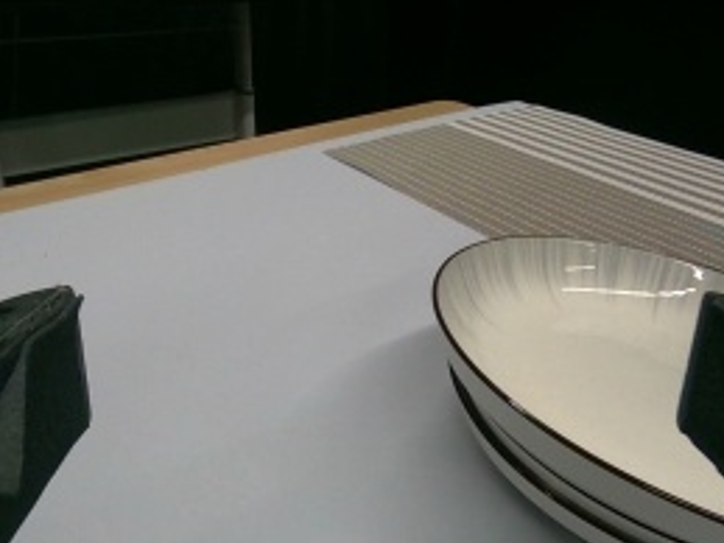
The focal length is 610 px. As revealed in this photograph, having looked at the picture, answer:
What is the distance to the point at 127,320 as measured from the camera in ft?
0.98

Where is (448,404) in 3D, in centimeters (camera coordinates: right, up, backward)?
(3.7, -5.8, -26.6)

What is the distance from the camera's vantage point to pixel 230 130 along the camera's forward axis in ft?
5.96

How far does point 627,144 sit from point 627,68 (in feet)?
1.48

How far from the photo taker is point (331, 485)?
0.732 feet

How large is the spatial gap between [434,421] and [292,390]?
63 millimetres

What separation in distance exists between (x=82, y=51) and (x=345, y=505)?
1596mm

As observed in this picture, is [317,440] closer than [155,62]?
Yes

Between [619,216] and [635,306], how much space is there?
0.15 m

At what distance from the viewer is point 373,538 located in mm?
205

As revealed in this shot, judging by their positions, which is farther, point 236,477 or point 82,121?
point 82,121

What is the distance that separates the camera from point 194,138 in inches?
69.25

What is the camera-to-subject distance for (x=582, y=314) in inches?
11.86

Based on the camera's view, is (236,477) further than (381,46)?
No

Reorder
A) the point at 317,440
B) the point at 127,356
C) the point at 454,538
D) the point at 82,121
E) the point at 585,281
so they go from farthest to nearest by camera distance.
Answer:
the point at 82,121, the point at 585,281, the point at 127,356, the point at 317,440, the point at 454,538

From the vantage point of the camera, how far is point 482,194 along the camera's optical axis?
0.46 metres

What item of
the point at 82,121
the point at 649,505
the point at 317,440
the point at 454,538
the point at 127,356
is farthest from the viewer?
the point at 82,121

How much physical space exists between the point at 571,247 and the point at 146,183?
309 mm

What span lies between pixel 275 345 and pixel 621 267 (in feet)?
0.58

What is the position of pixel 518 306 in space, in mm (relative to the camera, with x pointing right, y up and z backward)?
(73, -17, -291)

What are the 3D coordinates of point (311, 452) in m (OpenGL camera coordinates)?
(-0.020, -0.071, -0.237)

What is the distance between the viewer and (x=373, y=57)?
5.385ft

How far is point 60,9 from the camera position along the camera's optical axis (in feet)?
3.37
